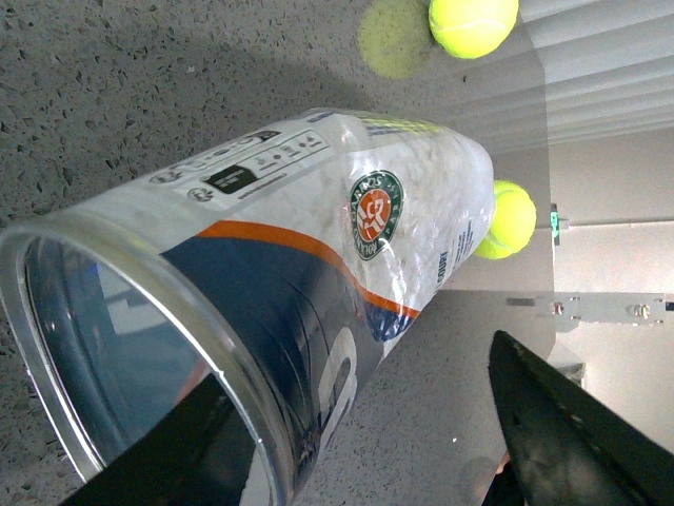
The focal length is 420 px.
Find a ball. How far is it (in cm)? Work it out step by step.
Location: (469, 26)
Edges: (431, 29), (511, 29)
Span in the image = 511 - 431 = 80 px
Actual span ≈ 6.0 cm
Depth = focal length × actual span / span in the image = 420 × 6.0 / 80 = 31.5 cm
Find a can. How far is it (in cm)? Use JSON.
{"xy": [270, 263], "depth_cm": 8.3}
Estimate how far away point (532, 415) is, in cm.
8.2
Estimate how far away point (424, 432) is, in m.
0.321
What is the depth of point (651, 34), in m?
0.748
